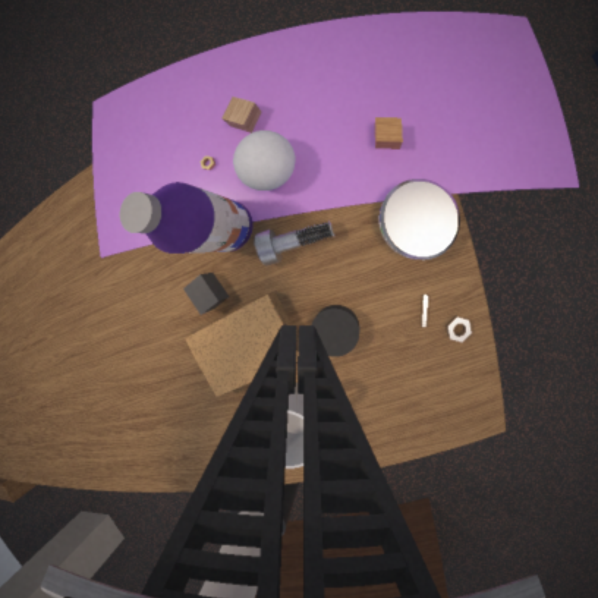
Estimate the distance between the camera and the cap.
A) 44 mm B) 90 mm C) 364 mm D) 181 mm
C
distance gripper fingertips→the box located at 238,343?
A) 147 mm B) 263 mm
B
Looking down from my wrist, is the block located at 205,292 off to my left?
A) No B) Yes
B
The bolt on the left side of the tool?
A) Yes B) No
A
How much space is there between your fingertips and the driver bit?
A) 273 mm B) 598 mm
A
